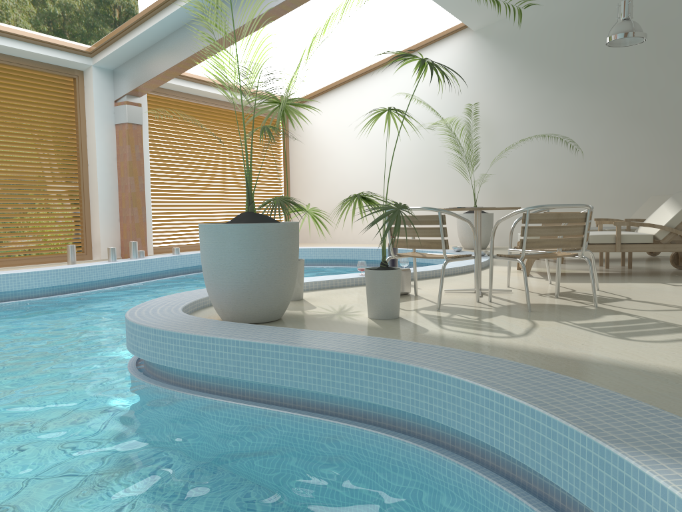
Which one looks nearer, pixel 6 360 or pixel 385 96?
pixel 6 360

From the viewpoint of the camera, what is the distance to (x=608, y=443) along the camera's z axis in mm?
1565

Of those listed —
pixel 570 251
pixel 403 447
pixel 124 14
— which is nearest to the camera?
pixel 403 447

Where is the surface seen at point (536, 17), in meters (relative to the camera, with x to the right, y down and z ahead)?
(3.56, -4.35, 10.76)

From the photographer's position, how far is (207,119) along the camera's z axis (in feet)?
39.3

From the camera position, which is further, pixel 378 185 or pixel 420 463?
pixel 378 185

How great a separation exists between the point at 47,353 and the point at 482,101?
9413mm

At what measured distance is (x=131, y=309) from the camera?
3947 millimetres

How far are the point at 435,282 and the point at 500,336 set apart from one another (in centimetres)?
255

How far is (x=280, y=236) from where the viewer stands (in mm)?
3689

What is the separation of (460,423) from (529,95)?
32.5 ft

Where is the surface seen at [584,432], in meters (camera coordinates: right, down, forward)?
(0.68, 0.49, 1.65)

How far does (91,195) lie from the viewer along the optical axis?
9473 millimetres

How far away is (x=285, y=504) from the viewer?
1957mm

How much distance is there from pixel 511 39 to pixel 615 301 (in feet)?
26.3

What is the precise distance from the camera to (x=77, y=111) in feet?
30.5

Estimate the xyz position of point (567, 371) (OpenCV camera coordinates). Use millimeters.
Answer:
(980, 499, 2552)

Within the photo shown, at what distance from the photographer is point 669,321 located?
363 cm

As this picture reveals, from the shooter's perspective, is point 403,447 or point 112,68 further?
point 112,68

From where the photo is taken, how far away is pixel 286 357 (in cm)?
282

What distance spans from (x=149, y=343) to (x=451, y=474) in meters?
1.93

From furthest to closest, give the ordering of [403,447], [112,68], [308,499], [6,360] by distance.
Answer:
1. [112,68]
2. [6,360]
3. [403,447]
4. [308,499]

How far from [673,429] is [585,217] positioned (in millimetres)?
2812
